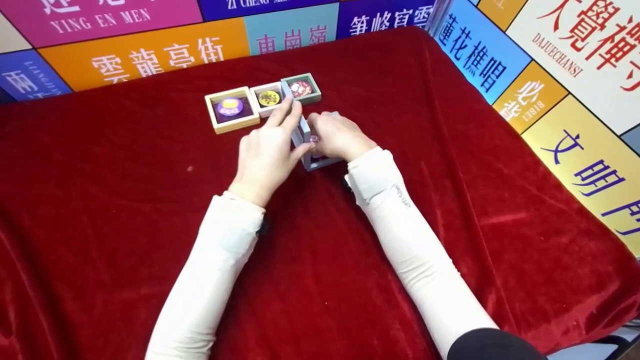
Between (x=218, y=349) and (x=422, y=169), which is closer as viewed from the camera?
(x=218, y=349)

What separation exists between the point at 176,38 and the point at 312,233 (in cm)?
50.4

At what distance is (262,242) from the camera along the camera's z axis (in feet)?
1.350

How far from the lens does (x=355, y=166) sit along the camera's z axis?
0.378 metres

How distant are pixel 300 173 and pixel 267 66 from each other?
1.003 feet

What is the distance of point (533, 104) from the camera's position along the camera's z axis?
22.44 inches

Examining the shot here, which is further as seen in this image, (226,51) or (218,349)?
(226,51)

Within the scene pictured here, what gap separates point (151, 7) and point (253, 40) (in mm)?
204

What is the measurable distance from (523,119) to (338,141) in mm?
492

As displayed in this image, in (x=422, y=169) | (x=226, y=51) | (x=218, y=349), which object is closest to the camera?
(x=218, y=349)

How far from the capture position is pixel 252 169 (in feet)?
1.120

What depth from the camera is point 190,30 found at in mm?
556

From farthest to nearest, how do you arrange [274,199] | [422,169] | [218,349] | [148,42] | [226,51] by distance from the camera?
[226,51] > [148,42] > [422,169] > [274,199] > [218,349]

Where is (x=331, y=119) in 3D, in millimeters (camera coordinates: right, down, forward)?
(29, -105, 427)

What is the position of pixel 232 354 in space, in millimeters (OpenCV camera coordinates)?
(-106, 223, 346)

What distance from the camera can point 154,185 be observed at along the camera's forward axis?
457 millimetres

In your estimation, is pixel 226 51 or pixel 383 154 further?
pixel 226 51

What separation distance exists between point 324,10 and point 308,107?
248 mm

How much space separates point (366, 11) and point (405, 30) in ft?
0.423

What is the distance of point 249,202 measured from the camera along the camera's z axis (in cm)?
32.6

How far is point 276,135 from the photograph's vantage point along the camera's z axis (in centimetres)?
34.2

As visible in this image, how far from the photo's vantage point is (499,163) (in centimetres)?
51.8

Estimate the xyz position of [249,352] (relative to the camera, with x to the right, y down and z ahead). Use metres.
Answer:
(-0.084, 0.221, 0.346)
